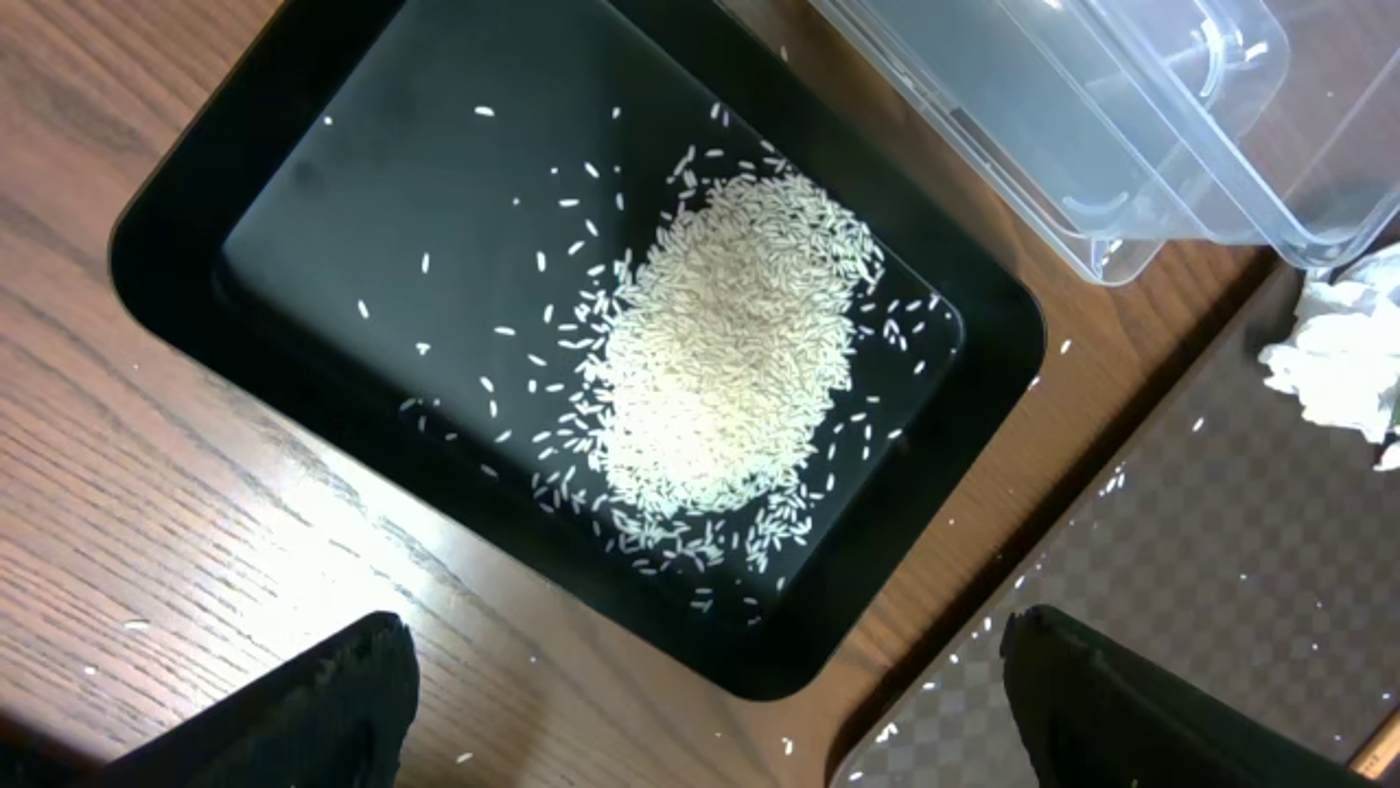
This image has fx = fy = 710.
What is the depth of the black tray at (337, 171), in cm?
23.8
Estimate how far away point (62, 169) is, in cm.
22.8
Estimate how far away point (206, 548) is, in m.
0.255
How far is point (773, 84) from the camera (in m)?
0.248
